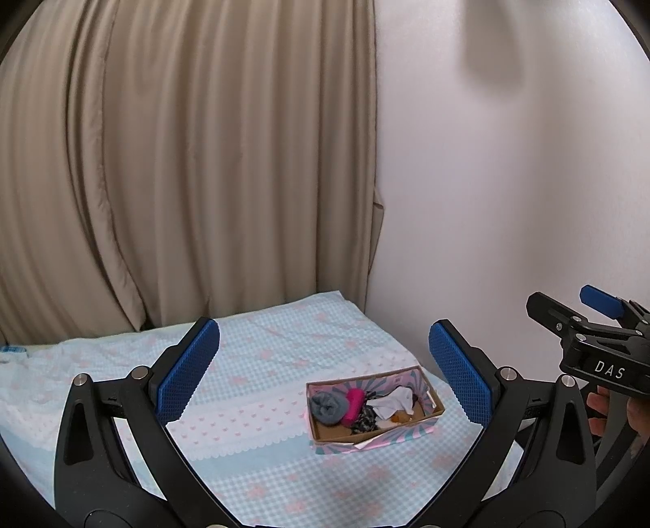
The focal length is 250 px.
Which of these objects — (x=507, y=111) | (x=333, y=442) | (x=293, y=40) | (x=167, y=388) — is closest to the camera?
(x=167, y=388)

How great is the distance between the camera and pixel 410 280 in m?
0.933

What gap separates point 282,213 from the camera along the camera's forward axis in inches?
37.64

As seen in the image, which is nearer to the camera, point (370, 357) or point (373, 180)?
point (370, 357)

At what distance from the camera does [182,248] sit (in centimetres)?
80.2

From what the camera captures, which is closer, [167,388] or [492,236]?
[167,388]

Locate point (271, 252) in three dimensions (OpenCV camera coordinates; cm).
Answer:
(-21.4, 0.7, 97.1)

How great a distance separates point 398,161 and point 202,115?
73.6 cm

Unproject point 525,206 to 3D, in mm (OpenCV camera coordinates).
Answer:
(508, -113, 487)

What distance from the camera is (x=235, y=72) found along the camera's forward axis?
0.673 metres

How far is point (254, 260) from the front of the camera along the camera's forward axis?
0.967 m

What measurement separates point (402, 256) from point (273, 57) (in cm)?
90.5

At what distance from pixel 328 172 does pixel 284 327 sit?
25.04 inches

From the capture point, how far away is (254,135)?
79.1 cm

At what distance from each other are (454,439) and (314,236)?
89.0 cm

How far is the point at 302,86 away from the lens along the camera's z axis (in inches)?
31.33

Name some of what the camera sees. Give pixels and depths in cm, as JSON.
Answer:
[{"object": "bed", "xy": [252, 349], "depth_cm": 76.1}, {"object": "curtain", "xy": [183, 162], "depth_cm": 73.0}]

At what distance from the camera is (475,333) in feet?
2.210
